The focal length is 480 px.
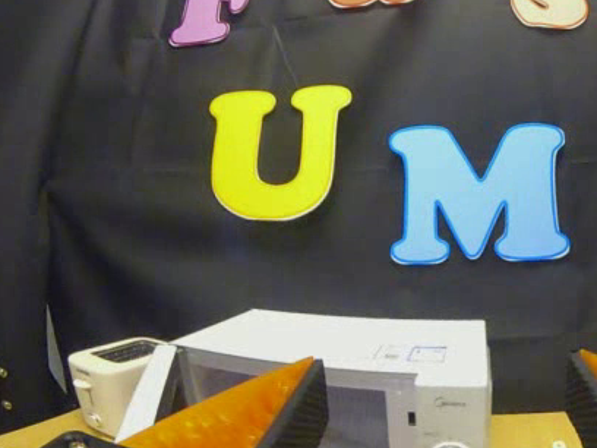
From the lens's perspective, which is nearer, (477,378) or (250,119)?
(477,378)

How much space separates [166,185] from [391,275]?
1.780ft

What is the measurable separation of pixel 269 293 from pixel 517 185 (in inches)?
21.40

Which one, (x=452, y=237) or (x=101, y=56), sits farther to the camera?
(x=101, y=56)

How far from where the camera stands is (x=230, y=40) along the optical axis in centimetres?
101.3

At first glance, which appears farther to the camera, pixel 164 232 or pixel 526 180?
pixel 164 232

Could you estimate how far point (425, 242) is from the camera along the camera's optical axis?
0.849 meters

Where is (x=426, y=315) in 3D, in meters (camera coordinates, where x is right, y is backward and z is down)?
(0.231, -0.844, 0.199)

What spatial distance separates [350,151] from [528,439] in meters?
0.690

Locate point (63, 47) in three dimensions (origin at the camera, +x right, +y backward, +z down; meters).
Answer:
(-0.699, -1.115, -0.504)

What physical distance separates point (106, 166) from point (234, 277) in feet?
1.509

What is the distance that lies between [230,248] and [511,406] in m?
0.663

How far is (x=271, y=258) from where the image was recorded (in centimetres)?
94.7

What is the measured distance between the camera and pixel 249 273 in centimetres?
96.1

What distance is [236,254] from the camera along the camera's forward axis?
38.27 inches

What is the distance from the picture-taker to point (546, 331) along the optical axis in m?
0.767

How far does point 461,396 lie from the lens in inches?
17.46

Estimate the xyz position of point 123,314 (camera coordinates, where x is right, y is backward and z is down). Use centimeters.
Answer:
(-43.3, -106.6, 24.9)

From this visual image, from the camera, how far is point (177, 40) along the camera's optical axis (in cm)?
105.7

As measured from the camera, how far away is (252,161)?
96.7 cm

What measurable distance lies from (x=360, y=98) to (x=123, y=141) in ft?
1.939

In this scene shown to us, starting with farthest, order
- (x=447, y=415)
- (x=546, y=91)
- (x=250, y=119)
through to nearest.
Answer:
(x=250, y=119), (x=546, y=91), (x=447, y=415)

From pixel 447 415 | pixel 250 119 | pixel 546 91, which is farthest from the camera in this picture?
pixel 250 119
